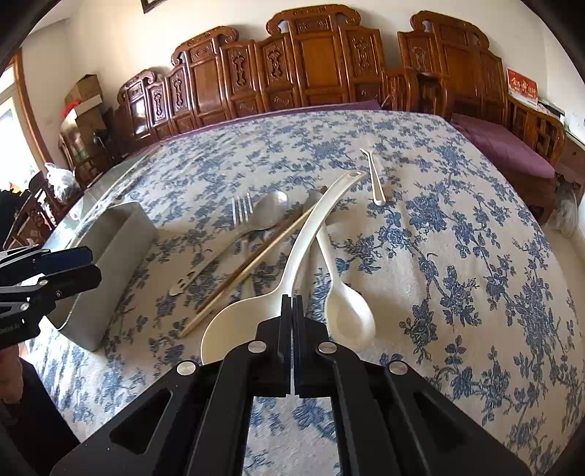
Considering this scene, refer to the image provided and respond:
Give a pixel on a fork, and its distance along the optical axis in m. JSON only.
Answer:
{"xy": [241, 211], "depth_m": 0.278}

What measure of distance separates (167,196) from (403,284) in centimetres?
39.5

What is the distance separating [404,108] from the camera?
0.602m

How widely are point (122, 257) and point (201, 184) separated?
19.4cm

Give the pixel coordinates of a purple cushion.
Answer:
(505,147)

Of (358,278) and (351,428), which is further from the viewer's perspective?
(358,278)

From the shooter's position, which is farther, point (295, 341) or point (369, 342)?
point (369, 342)

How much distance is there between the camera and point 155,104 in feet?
3.975

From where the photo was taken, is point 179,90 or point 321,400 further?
point 179,90

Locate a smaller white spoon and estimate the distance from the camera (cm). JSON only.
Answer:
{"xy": [349, 317], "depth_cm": 15.4}

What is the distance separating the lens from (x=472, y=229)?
7.47 inches

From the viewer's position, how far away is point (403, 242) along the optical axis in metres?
0.197

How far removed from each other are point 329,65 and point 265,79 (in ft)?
1.210

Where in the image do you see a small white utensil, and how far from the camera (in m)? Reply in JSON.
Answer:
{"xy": [377, 179], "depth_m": 0.269}

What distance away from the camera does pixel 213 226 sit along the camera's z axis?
0.882ft

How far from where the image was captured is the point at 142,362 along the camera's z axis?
0.511 ft

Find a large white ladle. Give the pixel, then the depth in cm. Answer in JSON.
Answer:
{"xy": [241, 326], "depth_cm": 13.3}

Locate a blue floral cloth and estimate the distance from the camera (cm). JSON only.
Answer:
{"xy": [457, 238], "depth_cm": 18.7}

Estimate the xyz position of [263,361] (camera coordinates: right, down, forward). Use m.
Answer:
(-0.010, 0.041, 0.073)

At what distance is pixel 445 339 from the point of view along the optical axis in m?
0.128

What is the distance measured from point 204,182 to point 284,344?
0.350 meters

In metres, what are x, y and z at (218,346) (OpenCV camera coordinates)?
(-0.044, 0.060, 0.123)

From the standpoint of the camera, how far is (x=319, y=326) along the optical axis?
3.83 inches
